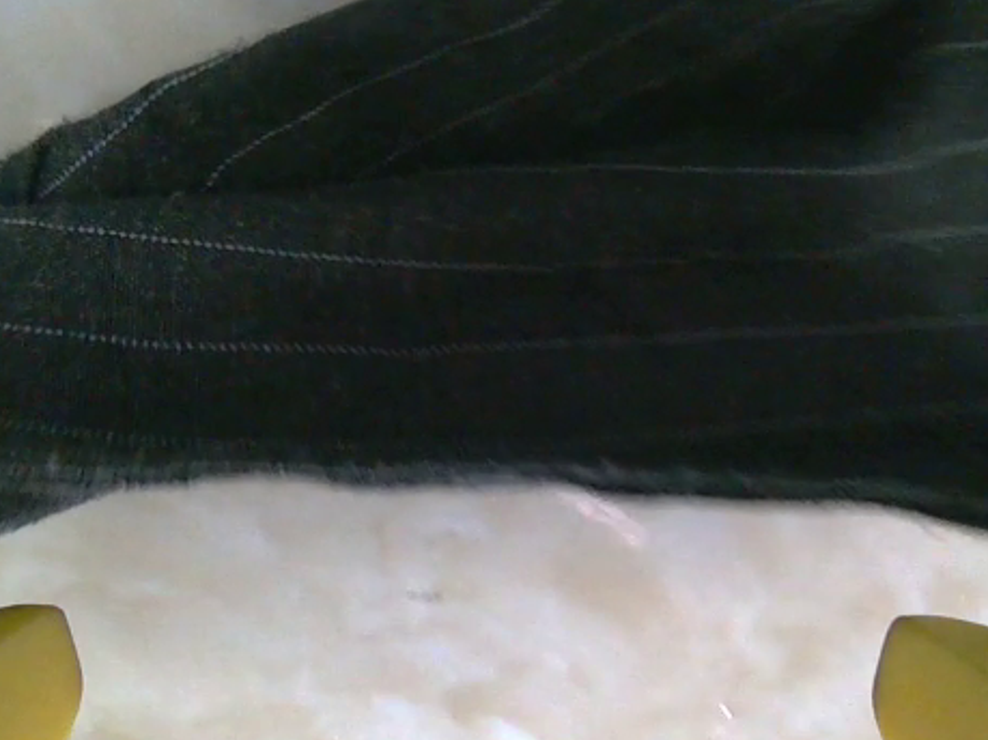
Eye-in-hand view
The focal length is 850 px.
In this image, the depth of the cloth located at (750, 181) is roughly 10.3 centimetres.
The sideways correction needed to align the end effector with the cloth located at (750, 181) is 3.3 centimetres right.
From the wrist cam's viewpoint, getting the tool on the cloth located at (750, 181) means going up.
